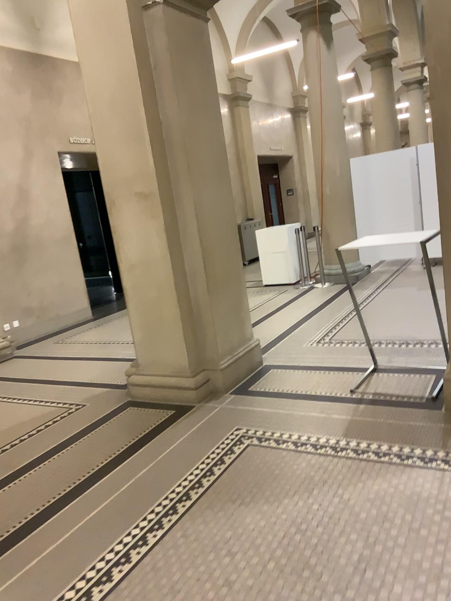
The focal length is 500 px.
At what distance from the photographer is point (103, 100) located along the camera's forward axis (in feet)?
12.7

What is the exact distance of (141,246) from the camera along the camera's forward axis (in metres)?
3.96

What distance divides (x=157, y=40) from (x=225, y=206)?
4.47 feet

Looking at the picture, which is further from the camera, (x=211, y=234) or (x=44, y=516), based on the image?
(x=211, y=234)

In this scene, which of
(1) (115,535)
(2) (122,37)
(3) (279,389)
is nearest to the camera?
(1) (115,535)

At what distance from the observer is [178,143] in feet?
12.8

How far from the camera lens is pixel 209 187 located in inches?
160

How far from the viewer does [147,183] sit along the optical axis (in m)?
3.86

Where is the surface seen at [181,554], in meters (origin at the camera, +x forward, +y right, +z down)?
(2.29, -0.20, 1.18)

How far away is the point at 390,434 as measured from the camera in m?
3.13

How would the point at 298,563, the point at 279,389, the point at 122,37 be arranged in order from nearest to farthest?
the point at 298,563 → the point at 122,37 → the point at 279,389

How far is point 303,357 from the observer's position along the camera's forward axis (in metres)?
4.77

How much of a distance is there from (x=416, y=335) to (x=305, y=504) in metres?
2.85

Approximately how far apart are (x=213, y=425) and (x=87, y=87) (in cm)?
280

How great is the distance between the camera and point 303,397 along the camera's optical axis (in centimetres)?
388

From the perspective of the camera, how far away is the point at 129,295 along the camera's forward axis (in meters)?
4.11

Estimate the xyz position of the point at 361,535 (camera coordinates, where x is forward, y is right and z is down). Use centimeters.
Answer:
(224, 61, 108)

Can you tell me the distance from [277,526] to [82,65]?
3562mm

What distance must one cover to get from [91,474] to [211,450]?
76cm

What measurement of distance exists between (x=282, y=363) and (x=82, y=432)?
188cm

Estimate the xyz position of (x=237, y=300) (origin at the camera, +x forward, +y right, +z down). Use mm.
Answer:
(4426, 113, 58)

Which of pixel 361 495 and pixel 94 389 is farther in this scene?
pixel 94 389

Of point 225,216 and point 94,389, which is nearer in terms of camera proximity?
point 225,216
